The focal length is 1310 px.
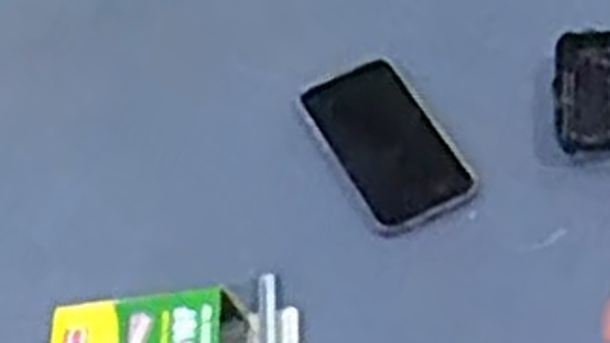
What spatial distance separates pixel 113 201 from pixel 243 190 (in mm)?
90

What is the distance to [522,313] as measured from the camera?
32.68 inches

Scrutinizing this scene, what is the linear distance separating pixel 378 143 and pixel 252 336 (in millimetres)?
179

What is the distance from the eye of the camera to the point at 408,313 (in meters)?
0.859

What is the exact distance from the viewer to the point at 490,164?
3.048 feet

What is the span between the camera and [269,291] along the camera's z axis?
89.2 cm

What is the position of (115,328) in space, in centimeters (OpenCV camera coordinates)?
(-12.1, 10.1, 85.4)

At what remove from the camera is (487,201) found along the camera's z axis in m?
0.900

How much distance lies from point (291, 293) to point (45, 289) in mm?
172

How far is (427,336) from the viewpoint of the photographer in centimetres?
84.7

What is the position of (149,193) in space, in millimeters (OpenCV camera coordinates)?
(-107, 16, 926)

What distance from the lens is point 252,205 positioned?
0.915 meters

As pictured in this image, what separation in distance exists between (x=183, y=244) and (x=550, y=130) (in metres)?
0.272

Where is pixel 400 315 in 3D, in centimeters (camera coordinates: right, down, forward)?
(6.3, 9.5, 85.9)

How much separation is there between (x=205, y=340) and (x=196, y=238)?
9.9 centimetres

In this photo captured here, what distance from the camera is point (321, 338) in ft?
2.831

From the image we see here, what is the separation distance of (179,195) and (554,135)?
268mm

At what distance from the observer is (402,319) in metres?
0.858
